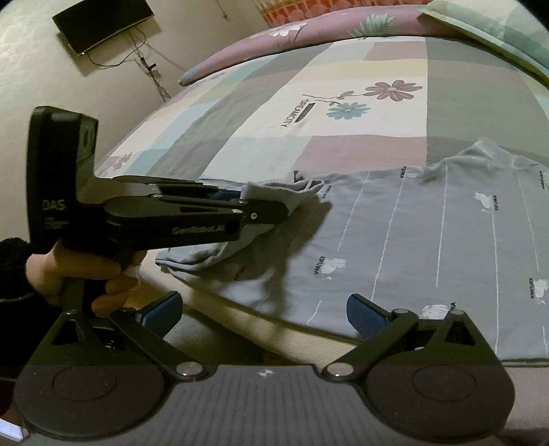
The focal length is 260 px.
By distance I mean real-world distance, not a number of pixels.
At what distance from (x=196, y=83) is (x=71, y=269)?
129.1 centimetres

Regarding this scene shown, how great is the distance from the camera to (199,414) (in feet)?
0.132

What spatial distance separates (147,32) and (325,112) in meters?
2.012

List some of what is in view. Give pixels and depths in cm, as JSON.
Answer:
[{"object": "grey striped garment", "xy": [429, 241], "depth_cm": 18.1}]

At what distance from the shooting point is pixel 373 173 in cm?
24.1

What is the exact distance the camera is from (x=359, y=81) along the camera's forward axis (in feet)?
1.397

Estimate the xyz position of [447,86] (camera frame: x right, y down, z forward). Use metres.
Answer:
(0.319, -0.264, 0.306)

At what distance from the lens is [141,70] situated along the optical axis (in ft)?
4.778

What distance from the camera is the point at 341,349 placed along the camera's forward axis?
17.1 centimetres

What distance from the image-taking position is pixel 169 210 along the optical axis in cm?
13.1

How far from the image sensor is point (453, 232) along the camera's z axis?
17.3 cm

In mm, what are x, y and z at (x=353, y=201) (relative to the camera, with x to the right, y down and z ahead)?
(84, -33, 235)

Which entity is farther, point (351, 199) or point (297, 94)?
point (297, 94)

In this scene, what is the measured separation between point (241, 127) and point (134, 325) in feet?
1.520

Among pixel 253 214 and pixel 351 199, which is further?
pixel 351 199

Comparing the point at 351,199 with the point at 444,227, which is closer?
the point at 444,227

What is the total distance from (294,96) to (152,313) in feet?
1.661

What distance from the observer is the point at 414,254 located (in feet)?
0.593
